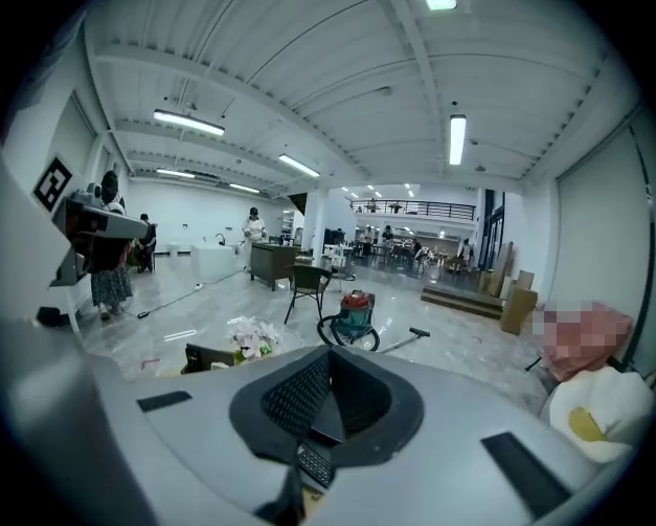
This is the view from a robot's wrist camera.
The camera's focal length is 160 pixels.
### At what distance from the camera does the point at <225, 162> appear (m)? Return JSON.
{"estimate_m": 3.68}

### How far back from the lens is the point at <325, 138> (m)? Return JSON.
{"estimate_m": 2.52}

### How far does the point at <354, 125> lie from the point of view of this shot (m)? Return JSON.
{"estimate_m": 2.11}

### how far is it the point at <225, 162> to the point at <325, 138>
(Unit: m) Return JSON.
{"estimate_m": 3.18}

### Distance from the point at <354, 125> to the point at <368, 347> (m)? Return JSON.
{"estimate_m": 3.16}

